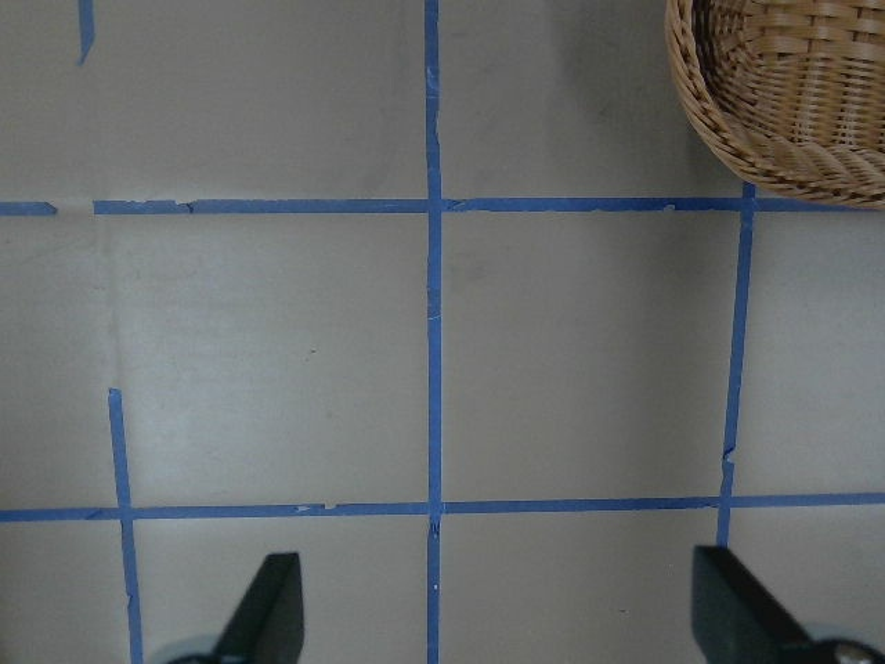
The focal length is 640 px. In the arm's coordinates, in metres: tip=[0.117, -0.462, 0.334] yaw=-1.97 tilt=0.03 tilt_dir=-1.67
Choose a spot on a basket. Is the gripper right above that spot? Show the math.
Basket: at (779, 79)
Going straight down, the gripper lands at: (447, 363)
Gap right in the image: about 0.238 m
Gap up in the image: about 0.202 m
Image right, in the arm's axes = (cos(yaw), sin(yaw)) = (cos(-1.97), sin(-1.97)) = (-0.389, -0.921)
Image up, in the arm's axes = (-sin(yaw), cos(yaw)) = (0.921, -0.389)
Move = gap right * image right + gap up * image up = 0.238 * (-0.389, -0.921) + 0.202 * (0.921, -0.389) = (0.093, -0.298) m
New position = tip + move = (0.117, -0.462) + (0.093, -0.298) = (0.210, -0.760) m
Distance to move = sqrt(0.093^2 + (-0.298)^2) = 0.312 m
Lined up (within 0.02 m)? 0.312 >= 0.02, so no
